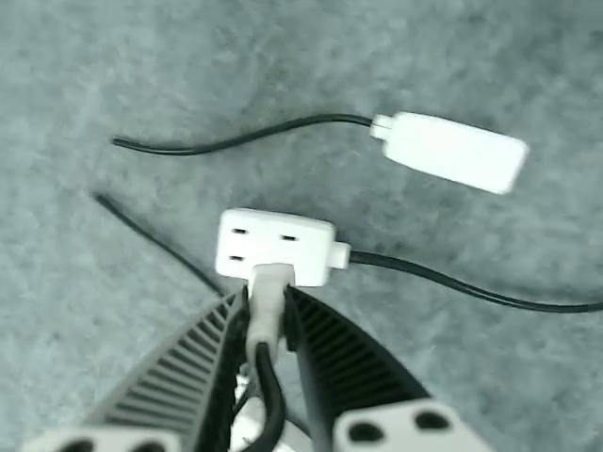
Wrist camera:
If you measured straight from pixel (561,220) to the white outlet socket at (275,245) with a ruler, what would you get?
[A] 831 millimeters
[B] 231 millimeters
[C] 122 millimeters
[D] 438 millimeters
C
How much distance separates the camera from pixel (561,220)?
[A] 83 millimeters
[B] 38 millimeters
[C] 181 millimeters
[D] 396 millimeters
C
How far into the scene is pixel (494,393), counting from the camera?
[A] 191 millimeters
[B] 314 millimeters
A
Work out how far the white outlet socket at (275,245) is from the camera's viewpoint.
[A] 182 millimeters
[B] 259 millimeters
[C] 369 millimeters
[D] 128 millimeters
A
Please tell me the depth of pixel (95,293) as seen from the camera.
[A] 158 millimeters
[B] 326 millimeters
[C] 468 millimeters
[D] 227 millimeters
D
